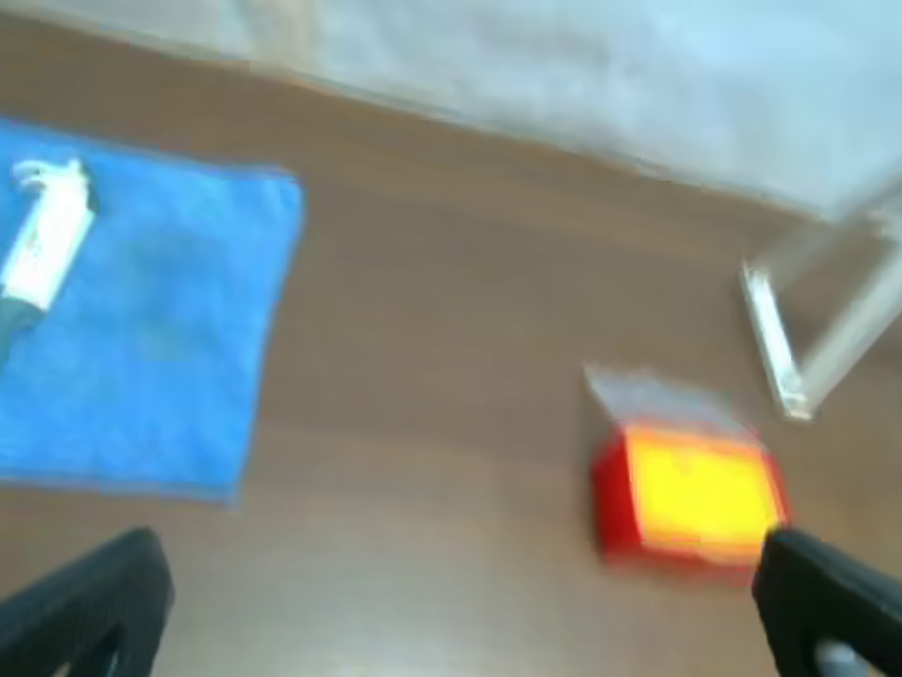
Relative to the TCP, is the cloth located at (119, 407) off to the right?
A: Yes
B: No
B
find the forward offset of the cloth located at (119, 407) from the fingertips along the approach axis
A: 25.9 centimeters
B: 7.7 centimeters
C: 14.1 centimeters
A
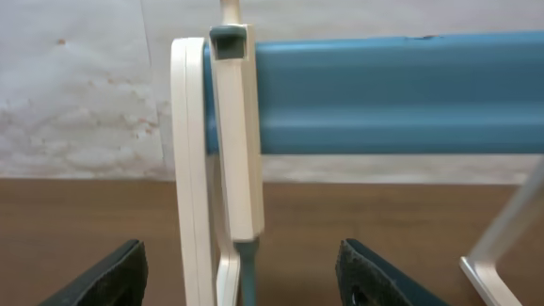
Relative to the TCP, is the blue bar located at (429, 94) off to the right?
A: Yes
B: No
A
find the forward offset of the blue bar located at (429, 94) from the fingertips along the approach axis
A: 10.6 centimeters
B: 5.8 centimeters
A
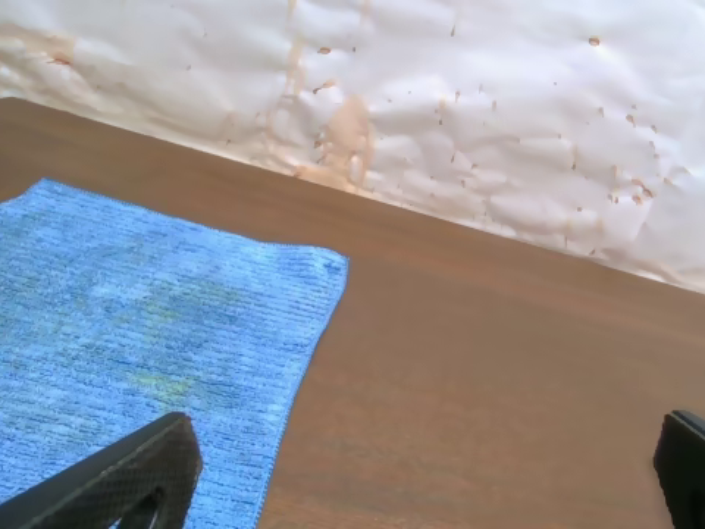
Relative to the TCP, is the cloth located at (137, 315) off to the right?
A: Yes
B: No
B
find the forward offset of the cloth located at (137, 315) from the fingertips along the approach axis
A: 38.7 centimeters
B: 19.7 centimeters
B
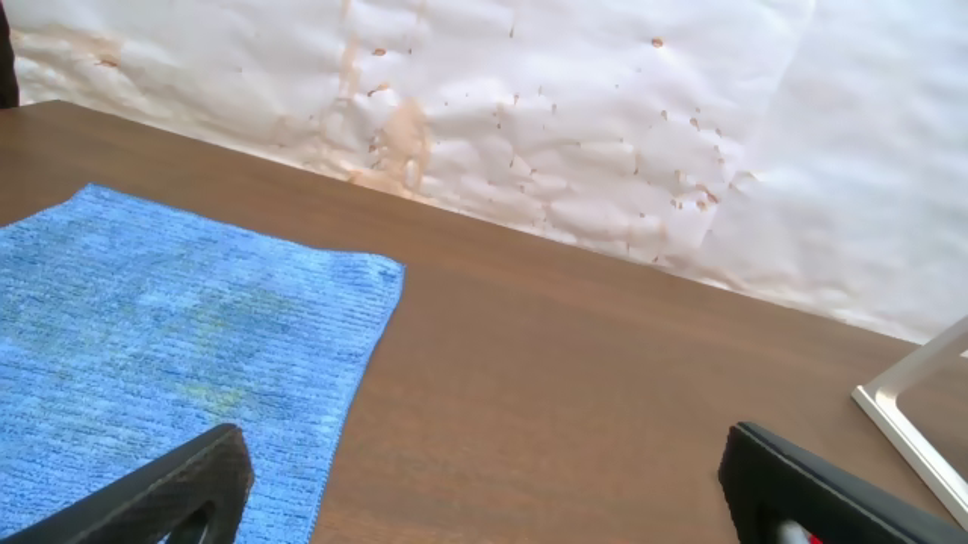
Relative to the TCP, is the cloth located at (186, 324) off to the right?
A: Yes
B: No
B
find the forward offset of the cloth located at (186, 324) from the fingertips along the approach axis
A: 10.5 centimeters
B: 19.7 centimeters
B
